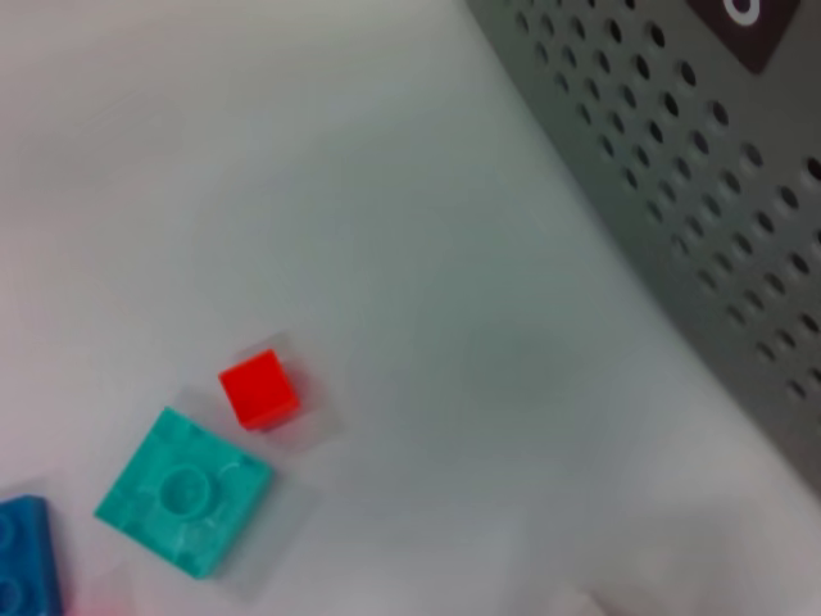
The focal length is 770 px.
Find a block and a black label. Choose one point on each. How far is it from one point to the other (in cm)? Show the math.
Block: at (189, 488), depth ≈ 19.6 cm
Black label: at (751, 26), depth ≈ 12.1 cm
Gap across the image ≈ 14.0 cm
Depth gap = 19.6 - 12.1 = 7.5 cm
Distance = √(gap across the image² + depth gap²) = √(14.0² + 7.5²) = 15.9 cm
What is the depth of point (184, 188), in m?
0.23
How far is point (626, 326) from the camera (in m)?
0.21
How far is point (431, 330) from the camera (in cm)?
21.5
